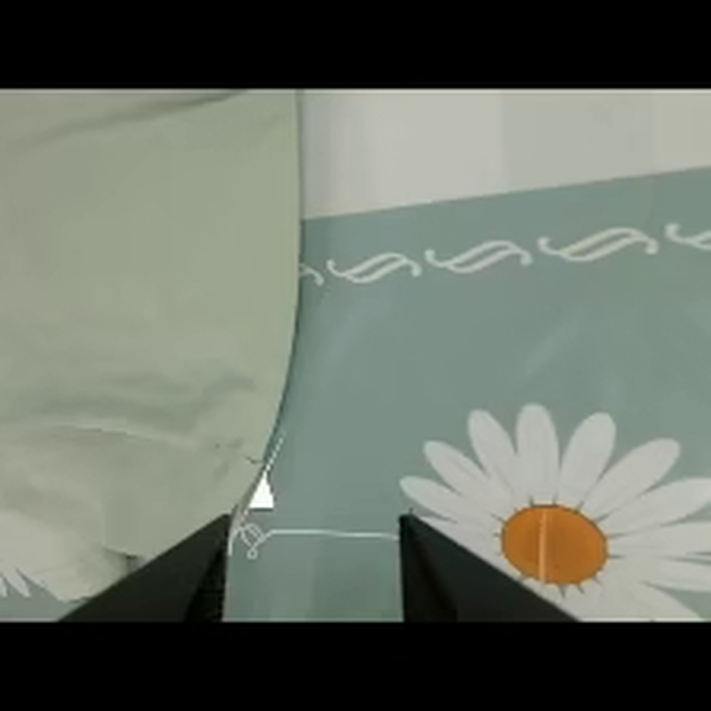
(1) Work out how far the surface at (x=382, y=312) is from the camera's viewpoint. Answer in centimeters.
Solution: Looks like 25.8 centimeters.
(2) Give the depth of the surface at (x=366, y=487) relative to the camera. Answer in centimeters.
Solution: 30.0 centimeters from the camera.
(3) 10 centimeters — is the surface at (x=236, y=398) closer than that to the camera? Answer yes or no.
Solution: No
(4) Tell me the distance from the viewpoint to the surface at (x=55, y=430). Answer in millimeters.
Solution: It's 342 millimeters away.
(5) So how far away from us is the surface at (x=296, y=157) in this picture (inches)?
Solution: 9.5 inches.
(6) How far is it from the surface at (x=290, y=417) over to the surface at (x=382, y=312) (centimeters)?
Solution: Roughly 6.4 centimeters in a straight line.
